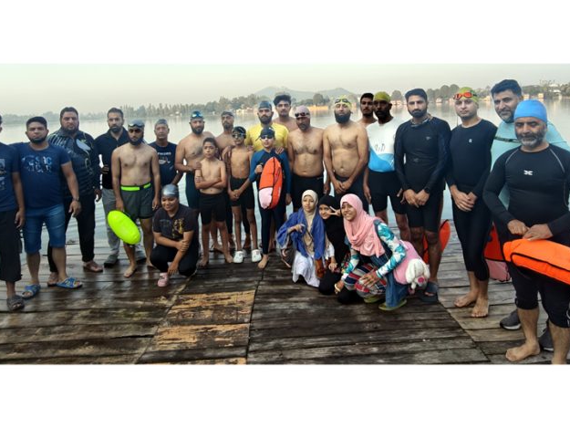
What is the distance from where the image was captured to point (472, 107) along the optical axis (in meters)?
3.43

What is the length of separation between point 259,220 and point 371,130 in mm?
7915

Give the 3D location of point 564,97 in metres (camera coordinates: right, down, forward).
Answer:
(3.46, -1.45, 4.82)

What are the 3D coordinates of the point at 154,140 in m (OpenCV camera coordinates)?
(-1.80, -1.01, 5.27)

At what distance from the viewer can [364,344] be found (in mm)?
3079

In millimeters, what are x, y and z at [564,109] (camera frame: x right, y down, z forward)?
(5160, -1918, 7152)

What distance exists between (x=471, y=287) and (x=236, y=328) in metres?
2.30

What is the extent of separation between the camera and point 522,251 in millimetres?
2655

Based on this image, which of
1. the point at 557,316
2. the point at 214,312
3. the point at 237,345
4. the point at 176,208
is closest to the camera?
the point at 557,316

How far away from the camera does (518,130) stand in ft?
8.85

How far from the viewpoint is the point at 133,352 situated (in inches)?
123

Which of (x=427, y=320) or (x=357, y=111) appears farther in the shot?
(x=357, y=111)

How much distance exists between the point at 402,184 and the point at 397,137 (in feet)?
1.62

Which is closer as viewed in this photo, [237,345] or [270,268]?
[237,345]

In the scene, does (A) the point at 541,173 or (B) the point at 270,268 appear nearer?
(A) the point at 541,173

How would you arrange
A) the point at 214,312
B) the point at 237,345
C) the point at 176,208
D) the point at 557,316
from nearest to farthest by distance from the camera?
the point at 557,316 < the point at 237,345 < the point at 214,312 < the point at 176,208

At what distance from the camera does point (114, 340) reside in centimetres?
332

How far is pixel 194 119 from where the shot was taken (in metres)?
5.15

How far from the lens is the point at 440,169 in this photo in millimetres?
3669

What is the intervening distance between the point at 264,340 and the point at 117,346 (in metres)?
1.25

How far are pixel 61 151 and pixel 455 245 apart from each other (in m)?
5.36

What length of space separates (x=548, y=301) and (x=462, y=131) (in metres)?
1.59

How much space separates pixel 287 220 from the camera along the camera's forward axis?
444cm
